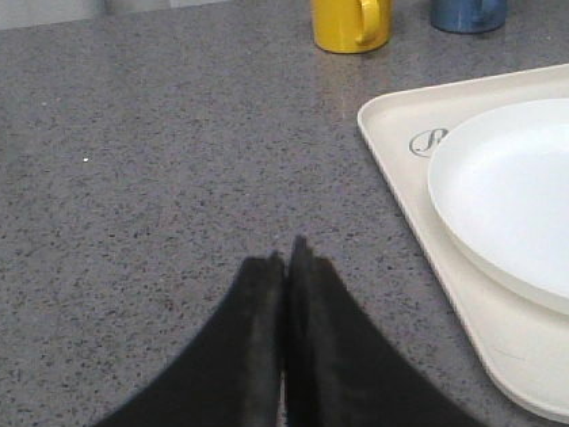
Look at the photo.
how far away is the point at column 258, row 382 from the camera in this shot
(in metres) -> 0.078 metres
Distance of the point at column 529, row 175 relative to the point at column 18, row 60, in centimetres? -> 45.8 centimetres
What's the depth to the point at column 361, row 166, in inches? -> 16.6 inches
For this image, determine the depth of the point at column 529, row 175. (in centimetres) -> 39.3 centimetres
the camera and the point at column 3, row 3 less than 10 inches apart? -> No
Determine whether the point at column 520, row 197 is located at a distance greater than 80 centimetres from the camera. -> No
